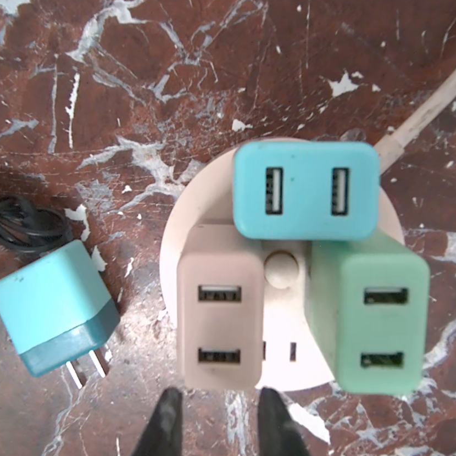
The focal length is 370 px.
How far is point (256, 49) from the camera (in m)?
0.170
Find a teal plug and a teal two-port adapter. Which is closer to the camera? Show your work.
Teal plug: at (59, 312), depth ≈ 16.2 cm
Teal two-port adapter: at (304, 187), depth ≈ 10.3 cm
Comparison: 10.3 < 16.2
Answer: teal two-port adapter
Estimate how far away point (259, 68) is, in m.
0.171
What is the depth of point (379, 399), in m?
0.189
